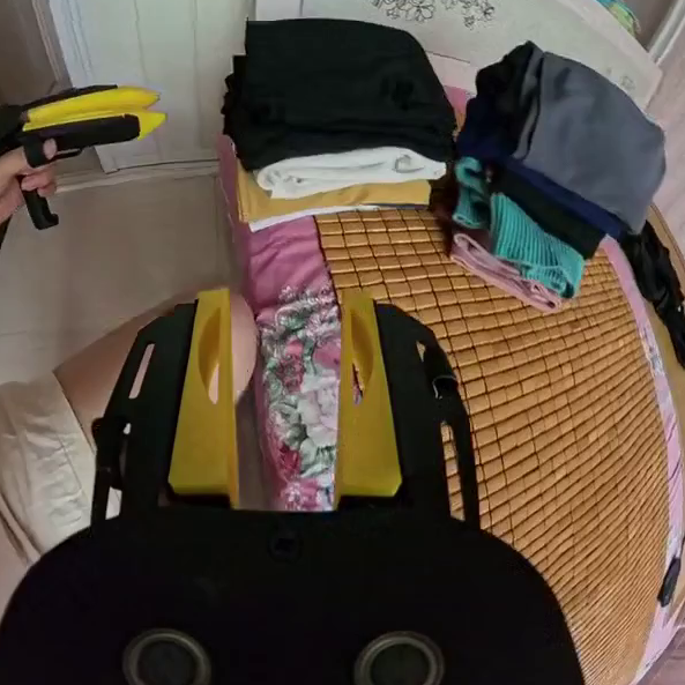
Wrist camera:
How far back from the lens is the spot at 124,248?
Answer:
35.2 inches
The spot at 277,396 is how far from the camera?
Answer:
15.6 inches
The spot at 516,87 closer than the spot at 66,269? Yes or no?
Answer:
yes
Depth of the spot at 399,170 from the viewer?
Answer:
15.9 inches
10 inches: is the spot at 512,488 farther than that from the camera? Yes or no?
Answer:
yes
Estimate the camera's range to the spot at 343,162.
Answer:
14.4 inches
Estimate, in the real 3D scene, the distance from the spot at 516,87 to the spot at 277,396.
Answer:
22.1 inches
Say how far the spot at 343,162 is from the spot at 66,269.
Answer:
40.7 inches
